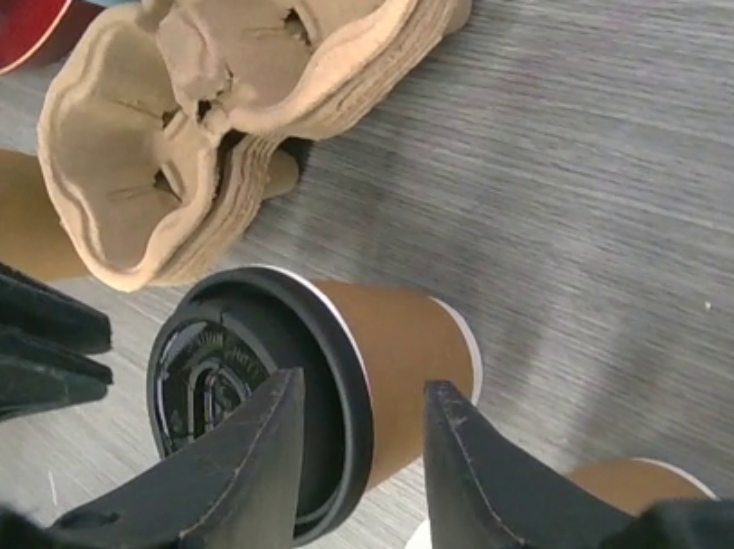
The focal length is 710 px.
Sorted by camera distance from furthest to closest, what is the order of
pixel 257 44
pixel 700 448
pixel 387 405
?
1. pixel 257 44
2. pixel 700 448
3. pixel 387 405

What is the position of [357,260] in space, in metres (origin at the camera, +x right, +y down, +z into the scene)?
(-0.004, -0.006, 0.316)

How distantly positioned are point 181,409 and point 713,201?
0.181m

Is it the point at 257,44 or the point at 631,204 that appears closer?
the point at 631,204

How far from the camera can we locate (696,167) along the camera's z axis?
8.98 inches

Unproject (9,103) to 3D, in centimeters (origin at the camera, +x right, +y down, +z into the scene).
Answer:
(-25.1, -12.0, 50.2)

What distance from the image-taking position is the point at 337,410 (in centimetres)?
19.9

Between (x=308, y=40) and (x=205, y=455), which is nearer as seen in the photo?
(x=205, y=455)

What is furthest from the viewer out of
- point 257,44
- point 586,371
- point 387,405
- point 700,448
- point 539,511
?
point 257,44

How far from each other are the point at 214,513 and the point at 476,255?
21.6cm

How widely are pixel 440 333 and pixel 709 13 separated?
0.445ft

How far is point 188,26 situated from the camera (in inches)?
10.51

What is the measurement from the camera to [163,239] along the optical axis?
288mm

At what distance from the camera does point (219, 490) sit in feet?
0.271

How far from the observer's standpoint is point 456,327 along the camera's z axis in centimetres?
27.1

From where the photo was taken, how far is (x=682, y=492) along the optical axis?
21.7cm

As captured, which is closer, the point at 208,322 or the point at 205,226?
the point at 208,322

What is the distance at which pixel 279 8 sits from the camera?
0.954 ft

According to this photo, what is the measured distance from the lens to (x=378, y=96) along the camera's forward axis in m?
0.253

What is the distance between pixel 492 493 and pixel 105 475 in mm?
420

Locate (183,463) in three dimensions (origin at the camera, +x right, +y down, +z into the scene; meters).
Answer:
(-0.024, 0.025, 0.093)

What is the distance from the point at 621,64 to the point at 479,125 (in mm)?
56
